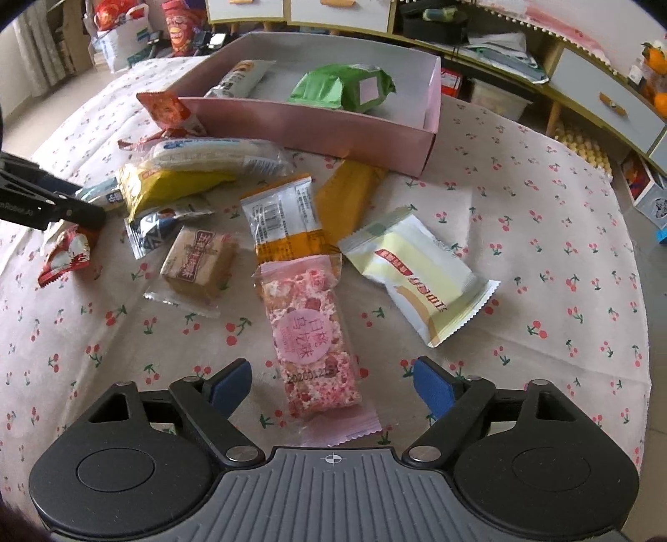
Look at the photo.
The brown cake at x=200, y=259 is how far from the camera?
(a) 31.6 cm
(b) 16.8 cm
b
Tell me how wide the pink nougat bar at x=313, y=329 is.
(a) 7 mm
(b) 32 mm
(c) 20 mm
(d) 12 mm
b
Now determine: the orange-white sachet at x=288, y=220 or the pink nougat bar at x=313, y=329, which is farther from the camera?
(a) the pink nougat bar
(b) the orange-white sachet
b
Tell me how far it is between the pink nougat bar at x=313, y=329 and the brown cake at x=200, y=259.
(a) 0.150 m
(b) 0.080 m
b
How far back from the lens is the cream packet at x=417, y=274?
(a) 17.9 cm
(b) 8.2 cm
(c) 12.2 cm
a
